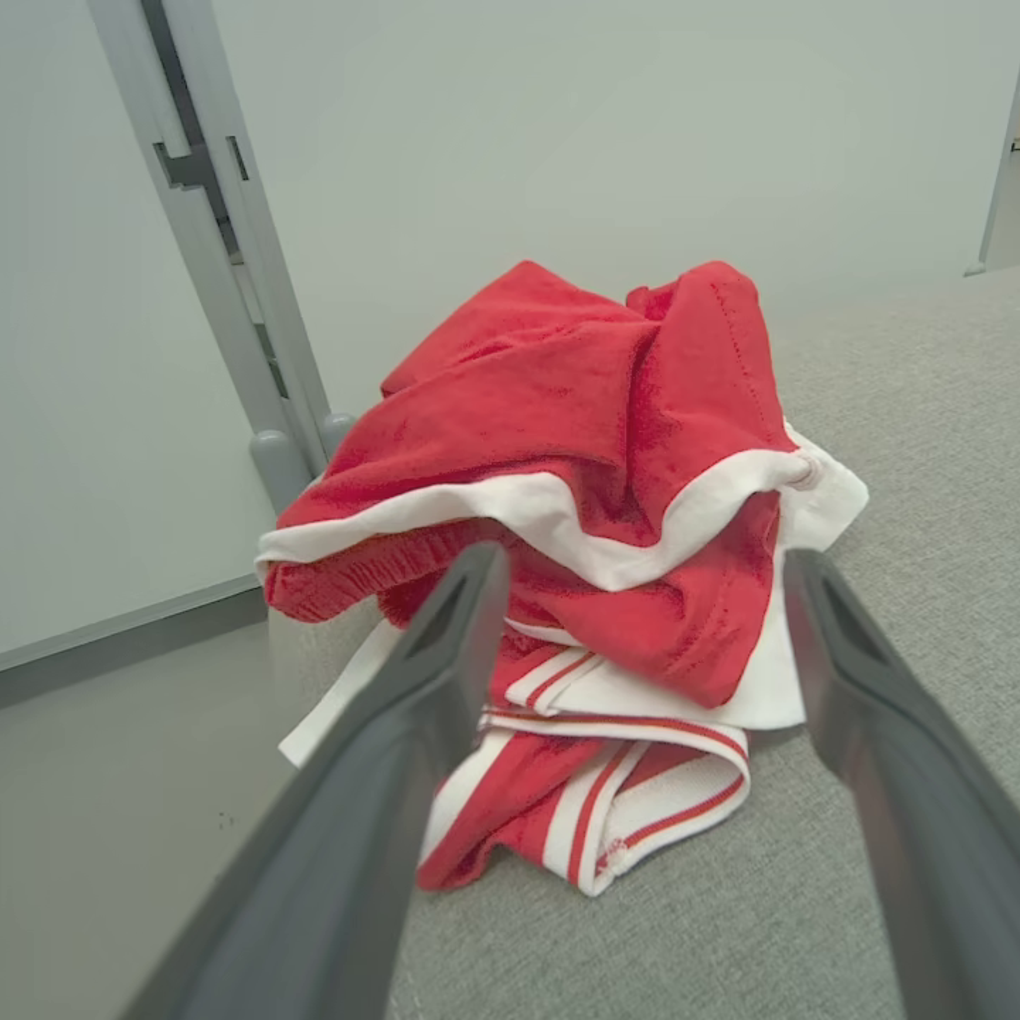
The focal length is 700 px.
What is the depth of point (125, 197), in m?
0.562
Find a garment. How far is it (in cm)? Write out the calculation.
Location: (575, 437)
Endpoints: (443, 323), (717, 821)
Size in pixels = √((717 - 443)² + (821 - 323)²) = 568 px
Physical size ≈ 18.4 cm
Depth = focal length × physical size / size in pixels = 700 × 18.4 / 568 = 22.7 cm
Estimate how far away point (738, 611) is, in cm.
21.1
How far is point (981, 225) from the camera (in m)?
0.988
